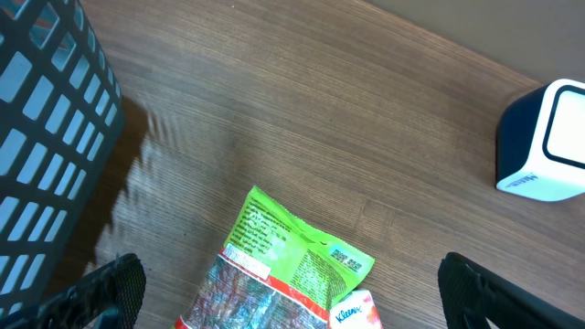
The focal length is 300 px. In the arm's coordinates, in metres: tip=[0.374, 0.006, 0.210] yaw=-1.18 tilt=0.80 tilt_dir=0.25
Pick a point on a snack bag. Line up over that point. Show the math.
Snack bag: pixel (285, 270)
Going straight down, the gripper lands at: (261, 268)
Gap right in the image ≈ 0.022 m
Gap up in the image ≈ -0.002 m
Image right, in the arm's axes = (cos(yaw), sin(yaw)) = (cos(-1.18), sin(-1.18)) = (0.381, -0.925)
Image up, in the arm's axes = (-sin(yaw), cos(yaw)) = (0.925, 0.381)
Move = gap right × image right + gap up × image up = 0.022 × (0.381, -0.925) + (-0.002) × (0.925, 0.381) = (0.007, -0.021) m
New position = tip + move = (0.374, 0.006) + (0.007, -0.021) = (0.381, -0.015) m
Distance to move = √(0.007² + (-0.021)²) = 0.022 m
Lined up already (within 0.02 m)? 0.022 ≥ 0.02, so no
